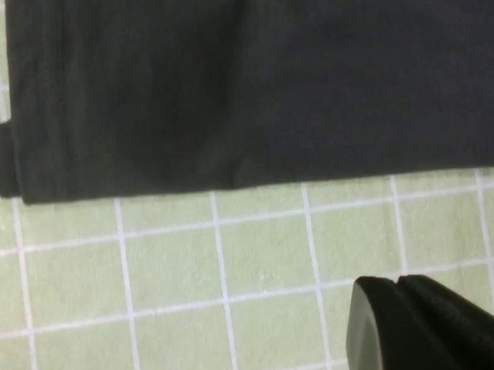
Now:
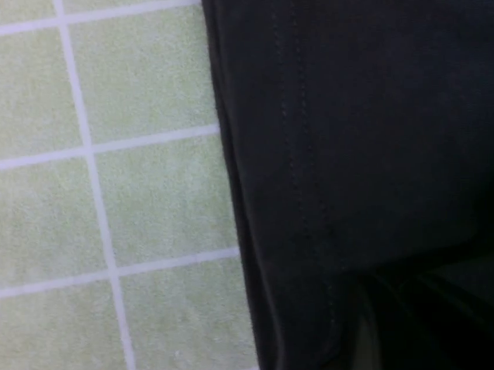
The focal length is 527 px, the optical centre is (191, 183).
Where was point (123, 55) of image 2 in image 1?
out of view
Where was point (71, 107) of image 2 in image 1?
out of view
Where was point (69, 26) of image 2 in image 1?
out of view
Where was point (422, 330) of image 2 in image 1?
on the gripper
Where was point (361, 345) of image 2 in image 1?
on the gripper
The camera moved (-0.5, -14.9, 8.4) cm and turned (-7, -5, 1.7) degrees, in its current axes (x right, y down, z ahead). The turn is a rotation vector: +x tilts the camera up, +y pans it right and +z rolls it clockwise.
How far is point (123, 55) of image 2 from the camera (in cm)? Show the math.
In image 1: out of view, so can't triangulate
Depth by eye: about 16.0 cm
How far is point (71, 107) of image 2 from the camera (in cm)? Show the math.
In image 1: out of view, so can't triangulate
Depth by eye: about 16.1 cm
